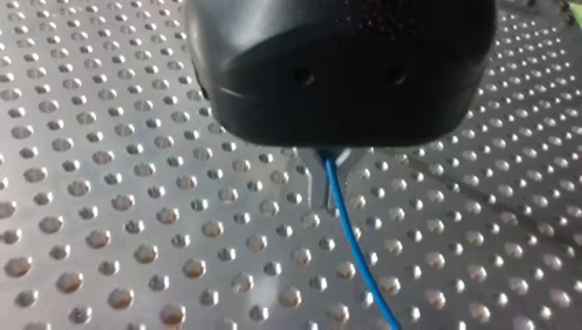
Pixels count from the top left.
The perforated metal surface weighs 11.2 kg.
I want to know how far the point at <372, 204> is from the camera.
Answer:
It's roughly 0.208 m from the lens.
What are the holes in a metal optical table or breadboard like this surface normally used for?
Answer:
Fastening things in place
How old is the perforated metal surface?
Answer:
The photo doesn't show how old the metal surface is.
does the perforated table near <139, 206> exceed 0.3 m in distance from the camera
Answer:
No
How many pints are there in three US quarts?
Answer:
Six pints
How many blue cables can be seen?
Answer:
There is one blue cable.
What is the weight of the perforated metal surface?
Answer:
11.2 kg
